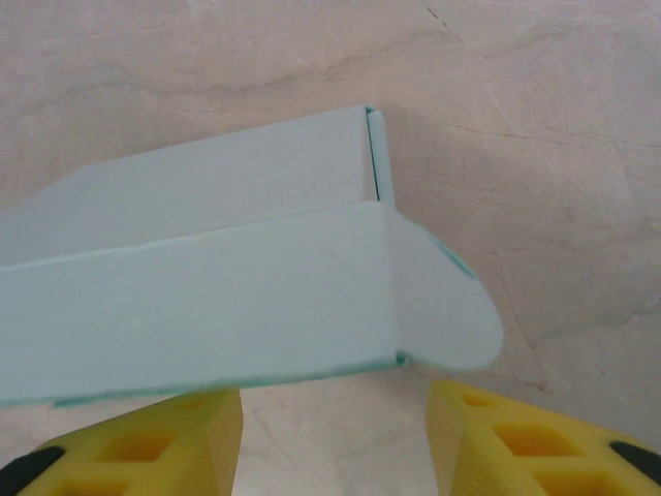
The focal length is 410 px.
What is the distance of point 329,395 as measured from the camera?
0.585ft

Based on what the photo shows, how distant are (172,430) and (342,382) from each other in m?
0.117

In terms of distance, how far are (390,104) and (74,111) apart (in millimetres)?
208

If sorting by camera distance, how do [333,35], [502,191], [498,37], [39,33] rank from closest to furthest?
[502,191] < [498,37] < [333,35] < [39,33]

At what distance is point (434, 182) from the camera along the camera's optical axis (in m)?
0.197

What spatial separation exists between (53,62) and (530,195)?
324 mm

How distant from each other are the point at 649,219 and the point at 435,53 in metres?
0.131

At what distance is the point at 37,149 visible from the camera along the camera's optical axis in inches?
10.39

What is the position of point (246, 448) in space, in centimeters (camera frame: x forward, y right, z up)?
(17.9, -3.5, -8.9)

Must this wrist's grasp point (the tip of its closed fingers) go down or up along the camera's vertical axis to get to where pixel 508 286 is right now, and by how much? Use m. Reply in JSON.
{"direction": "up", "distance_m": 0.019}

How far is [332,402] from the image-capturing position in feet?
0.581

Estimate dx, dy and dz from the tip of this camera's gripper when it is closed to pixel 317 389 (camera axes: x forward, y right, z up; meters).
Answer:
(0.087, -0.005, -0.027)

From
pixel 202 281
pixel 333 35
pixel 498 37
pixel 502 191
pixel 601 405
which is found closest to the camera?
pixel 202 281

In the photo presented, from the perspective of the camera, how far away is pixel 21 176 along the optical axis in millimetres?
260

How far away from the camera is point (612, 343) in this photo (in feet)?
0.525

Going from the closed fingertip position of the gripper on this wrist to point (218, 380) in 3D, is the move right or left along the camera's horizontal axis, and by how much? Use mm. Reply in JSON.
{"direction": "left", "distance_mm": 17}

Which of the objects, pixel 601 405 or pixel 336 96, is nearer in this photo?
pixel 601 405

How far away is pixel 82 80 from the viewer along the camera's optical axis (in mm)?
274

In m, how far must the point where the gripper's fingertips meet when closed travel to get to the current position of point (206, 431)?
0.032

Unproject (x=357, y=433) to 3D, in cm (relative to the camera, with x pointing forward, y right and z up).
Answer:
(17.1, 1.4, -7.8)

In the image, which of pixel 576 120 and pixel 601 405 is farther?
pixel 576 120

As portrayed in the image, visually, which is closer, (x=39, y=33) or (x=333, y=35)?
(x=333, y=35)

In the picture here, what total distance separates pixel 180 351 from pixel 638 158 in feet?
0.677

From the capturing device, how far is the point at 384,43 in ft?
0.747

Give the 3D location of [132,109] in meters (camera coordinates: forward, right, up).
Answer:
(0.256, -0.122, 0.089)

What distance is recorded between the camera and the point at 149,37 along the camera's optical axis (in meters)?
0.272

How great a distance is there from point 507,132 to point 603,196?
0.169ft
